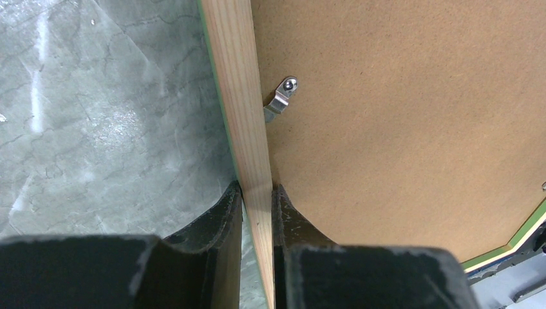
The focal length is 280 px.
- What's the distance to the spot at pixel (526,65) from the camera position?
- about 155 millimeters
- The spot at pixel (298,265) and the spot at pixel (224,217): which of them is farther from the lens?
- the spot at pixel (224,217)
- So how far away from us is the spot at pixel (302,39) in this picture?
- about 107 millimeters
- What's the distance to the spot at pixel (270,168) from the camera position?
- about 136 millimeters
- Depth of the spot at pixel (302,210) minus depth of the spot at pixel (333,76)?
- about 53 millimeters
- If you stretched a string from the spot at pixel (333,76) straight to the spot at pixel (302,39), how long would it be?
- about 22 millimeters
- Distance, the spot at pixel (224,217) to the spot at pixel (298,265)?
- about 65 millimeters
